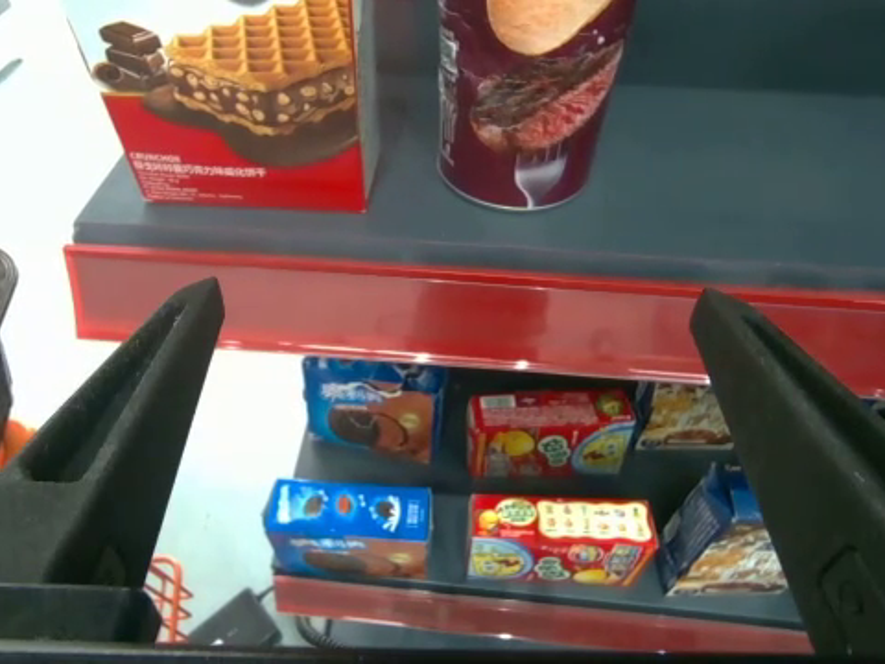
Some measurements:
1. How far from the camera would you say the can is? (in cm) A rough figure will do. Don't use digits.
twenty centimetres
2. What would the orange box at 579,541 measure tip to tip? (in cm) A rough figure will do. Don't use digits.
fourteen centimetres
